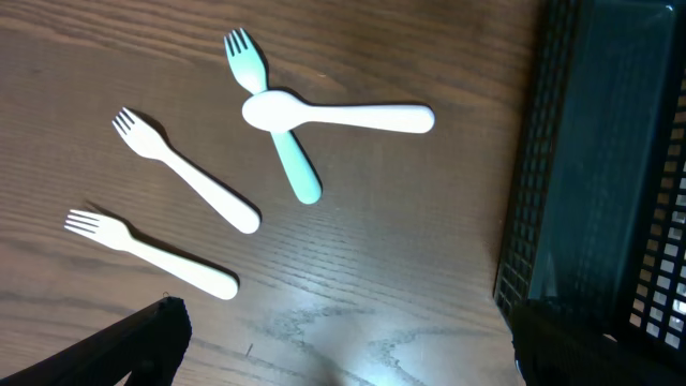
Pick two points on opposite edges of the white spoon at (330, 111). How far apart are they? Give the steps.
True span: about 15.8 cm
Endpoints: (242, 111), (432, 111)
Span in pixels = 432 - 242 = 190 px
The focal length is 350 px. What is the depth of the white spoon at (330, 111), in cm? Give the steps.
Depth = focal length * true span / span in pixels = 350 * 15.8 / 190 = 29.1 cm
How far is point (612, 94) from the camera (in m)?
0.274
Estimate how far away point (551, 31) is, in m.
0.263
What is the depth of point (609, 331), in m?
0.288
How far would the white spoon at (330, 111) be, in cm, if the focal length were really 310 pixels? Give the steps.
Depth = focal length * true span / span in pixels = 310 * 15.8 / 190 = 25.8 cm
